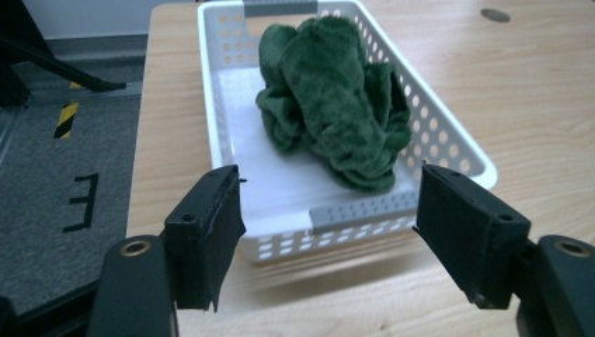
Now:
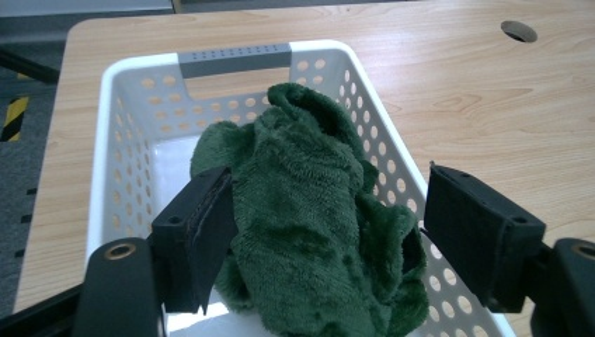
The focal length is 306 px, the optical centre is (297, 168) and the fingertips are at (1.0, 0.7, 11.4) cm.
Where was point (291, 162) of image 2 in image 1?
[322, 32]
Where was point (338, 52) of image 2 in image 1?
[350, 3]
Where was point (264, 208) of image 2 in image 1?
[306, 57]
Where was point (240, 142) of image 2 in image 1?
[288, 31]
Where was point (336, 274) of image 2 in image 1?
[350, 93]
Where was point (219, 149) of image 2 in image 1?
[274, 38]
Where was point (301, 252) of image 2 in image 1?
[329, 77]
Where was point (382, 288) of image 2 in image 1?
[379, 109]
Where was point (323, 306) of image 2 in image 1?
[343, 109]
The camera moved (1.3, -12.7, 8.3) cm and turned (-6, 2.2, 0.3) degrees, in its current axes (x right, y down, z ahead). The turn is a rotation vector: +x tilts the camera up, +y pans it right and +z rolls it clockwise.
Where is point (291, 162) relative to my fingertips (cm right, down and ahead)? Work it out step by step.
In image 1: (322, 32)
Lens distortion: small
Corrected for the turn = (322, 32) rotated by (6, -2.2, -0.3) degrees = (310, -8)
Parallax in y = -8 − 162 = -170 px
Pixels from centre = -8 − 168 = -176 px
Depth = (focal length × move down − pixels from centre × move ahead) / parallax = (306 × (-12.7) − (-176) × 8.3) / (-170) = (-3886.2 − (-1460.8)) / (-170) = -2425.4 / (-170) = 14.3 cm
Right of the camera = (x − centre x) × depth / focal length = (291 − 297) × 14.3 / 306 = -0.3 cm
Down from the camera = (y − centre y) × depth / focal length = (162 − 168) × 14.3 / 306 = -0.3 cm
Offset = (right, down, depth) − fingertips = (-0.3, -0.3, 14.3) − (1.0, 0.7, 11.4) = (-1.3, -1.0, 2.9) cm
Is that point where the fingertips would close? no
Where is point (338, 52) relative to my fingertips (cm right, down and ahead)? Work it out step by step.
In image 1: (350, 3)
Lens distortion: small
Corrected for the turn = (350, 3) rotated by (6, -2.2, -0.3) degrees = (340, -40)
Parallax in y = -40 − 52 = -92 px
Pixels from centre = -40 − 168 = -208 px
Depth = (focal length × move down − pixels from centre × move ahead) / parallax = (306 × (-12.7) − (-208) × 8.3) / (-92) = (-3886.2 − (-1726.4)) / (-92) = -2159.8 / (-92) = 23.5 cm
Right of the camera = (x − centre x) × depth / focal length = (338 − 297) × 23.5 / 306 = 3.1 cm
Down from the camera = (y − centre y) × depth / focal length = (52 − 168) × 23.5 / 306 = -8.9 cm
Offset = (right, down, depth) − fingertips = (3.1, -8.9, 23.5) − (1.0, 0.7, 11.4) = (2.1, -9.6, 12.1) cm
Is that point where the fingertips would close? no
